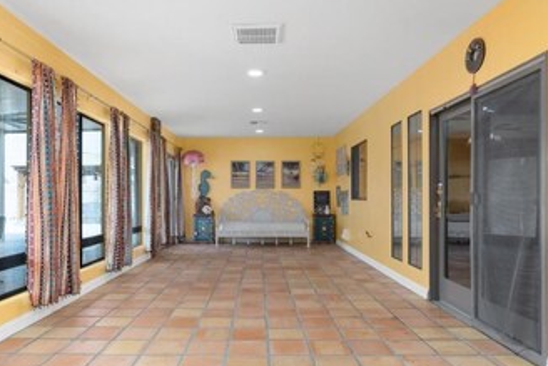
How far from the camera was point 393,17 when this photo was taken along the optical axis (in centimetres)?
389

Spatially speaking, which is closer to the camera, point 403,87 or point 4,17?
point 4,17

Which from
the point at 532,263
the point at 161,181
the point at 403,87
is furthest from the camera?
the point at 161,181

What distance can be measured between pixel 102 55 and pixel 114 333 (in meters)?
2.90

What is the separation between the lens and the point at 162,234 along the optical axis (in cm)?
891

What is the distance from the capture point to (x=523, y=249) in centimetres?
332

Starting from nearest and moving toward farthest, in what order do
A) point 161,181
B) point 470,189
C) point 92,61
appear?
point 470,189, point 92,61, point 161,181

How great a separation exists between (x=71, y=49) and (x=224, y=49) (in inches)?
62.2

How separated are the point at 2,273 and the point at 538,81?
14.7 ft

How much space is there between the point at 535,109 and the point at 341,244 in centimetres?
715

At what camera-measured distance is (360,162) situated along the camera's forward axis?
873 centimetres

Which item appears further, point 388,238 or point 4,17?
point 388,238

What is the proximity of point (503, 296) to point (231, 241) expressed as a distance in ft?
25.1

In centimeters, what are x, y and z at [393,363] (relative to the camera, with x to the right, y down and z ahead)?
(80, 123, 309)

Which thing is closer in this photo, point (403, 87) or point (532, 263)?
point (532, 263)

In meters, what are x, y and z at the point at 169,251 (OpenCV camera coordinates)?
(-2.15, 1.41, 9.16)

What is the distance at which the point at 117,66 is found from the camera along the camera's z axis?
5.22 metres

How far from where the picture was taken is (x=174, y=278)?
6259mm

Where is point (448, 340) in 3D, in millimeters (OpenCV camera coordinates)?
(1366, 1242, 3608)

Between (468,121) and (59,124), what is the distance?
389 cm

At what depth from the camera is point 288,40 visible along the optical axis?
4.41 m

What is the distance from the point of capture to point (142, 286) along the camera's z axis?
5.66 meters

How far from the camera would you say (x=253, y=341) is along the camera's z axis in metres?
3.52
